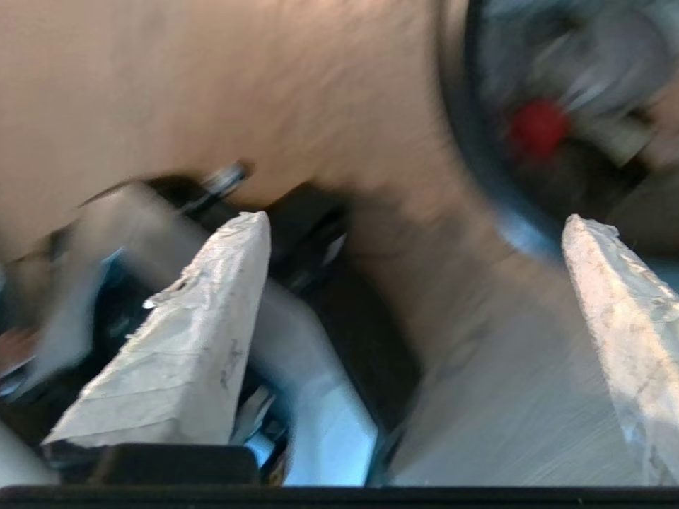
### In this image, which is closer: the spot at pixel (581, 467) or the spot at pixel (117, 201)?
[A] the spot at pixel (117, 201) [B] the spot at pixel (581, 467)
A

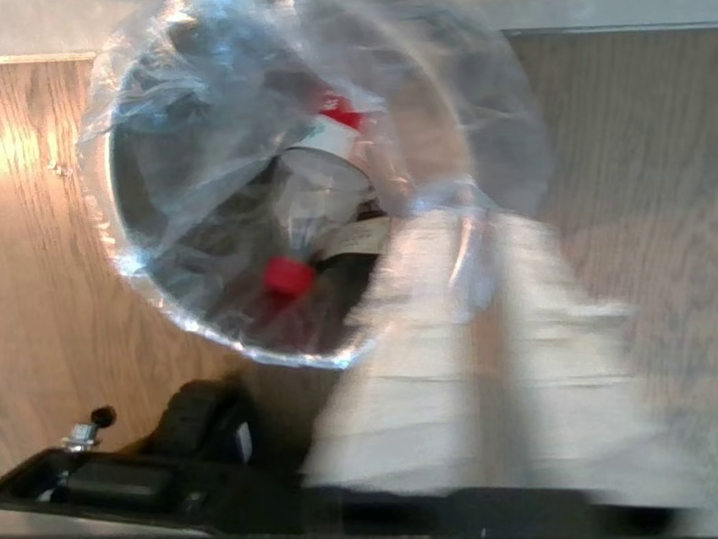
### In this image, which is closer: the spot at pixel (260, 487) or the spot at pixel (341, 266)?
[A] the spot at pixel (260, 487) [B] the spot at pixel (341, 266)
B

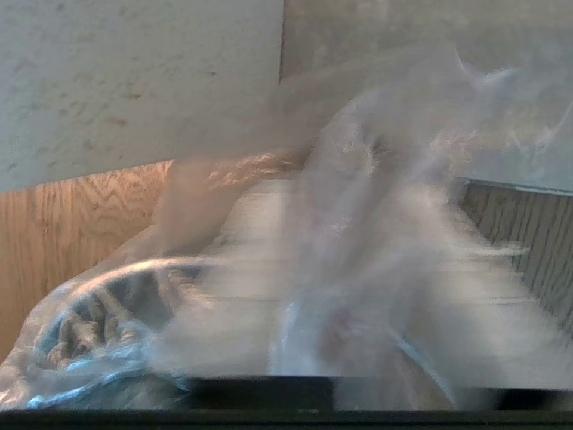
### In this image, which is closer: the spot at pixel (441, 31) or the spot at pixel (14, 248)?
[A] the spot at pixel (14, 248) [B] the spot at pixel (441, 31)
B

